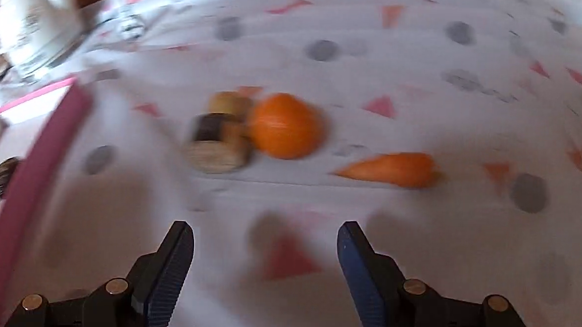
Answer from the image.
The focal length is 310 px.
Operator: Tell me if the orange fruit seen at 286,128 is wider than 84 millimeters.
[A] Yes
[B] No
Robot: B
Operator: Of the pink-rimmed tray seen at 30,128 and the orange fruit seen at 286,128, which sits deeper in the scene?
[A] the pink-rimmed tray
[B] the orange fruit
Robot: A
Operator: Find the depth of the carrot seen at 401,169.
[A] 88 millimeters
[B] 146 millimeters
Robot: B
